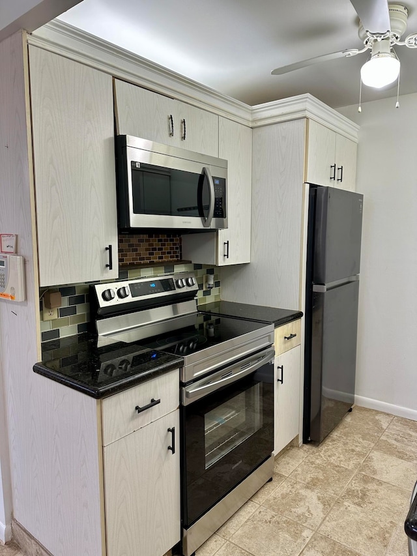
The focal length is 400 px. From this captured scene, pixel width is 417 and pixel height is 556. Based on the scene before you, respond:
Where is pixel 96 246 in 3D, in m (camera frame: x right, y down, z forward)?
(-0.50, -0.14, 1.80)

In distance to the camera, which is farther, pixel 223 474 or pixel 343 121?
pixel 343 121

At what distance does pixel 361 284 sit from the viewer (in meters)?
3.31

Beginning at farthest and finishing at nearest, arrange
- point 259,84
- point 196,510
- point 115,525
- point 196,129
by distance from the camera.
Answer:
1. point 259,84
2. point 196,129
3. point 196,510
4. point 115,525

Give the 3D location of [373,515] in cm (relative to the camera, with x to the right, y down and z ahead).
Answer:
(87, 125, 212)

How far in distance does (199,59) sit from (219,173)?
67cm

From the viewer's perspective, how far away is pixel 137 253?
240 cm

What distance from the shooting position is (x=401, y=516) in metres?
2.12

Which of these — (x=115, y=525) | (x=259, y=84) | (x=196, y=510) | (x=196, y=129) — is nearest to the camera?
(x=115, y=525)

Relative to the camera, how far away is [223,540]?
1.94 meters

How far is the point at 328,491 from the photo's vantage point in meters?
2.31

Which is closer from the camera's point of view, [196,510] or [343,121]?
[196,510]

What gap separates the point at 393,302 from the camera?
317cm

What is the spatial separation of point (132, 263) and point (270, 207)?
101 centimetres

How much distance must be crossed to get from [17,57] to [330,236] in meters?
1.98

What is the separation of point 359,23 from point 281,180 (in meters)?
0.95

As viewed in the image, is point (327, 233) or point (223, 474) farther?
point (327, 233)

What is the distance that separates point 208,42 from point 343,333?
6.89 feet

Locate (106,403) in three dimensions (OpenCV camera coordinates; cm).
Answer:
(-36, 44, 142)

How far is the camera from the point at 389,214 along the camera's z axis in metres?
3.13

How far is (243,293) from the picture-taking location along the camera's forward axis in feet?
9.61

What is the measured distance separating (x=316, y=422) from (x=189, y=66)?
96.1 inches

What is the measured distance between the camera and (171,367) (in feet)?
5.36
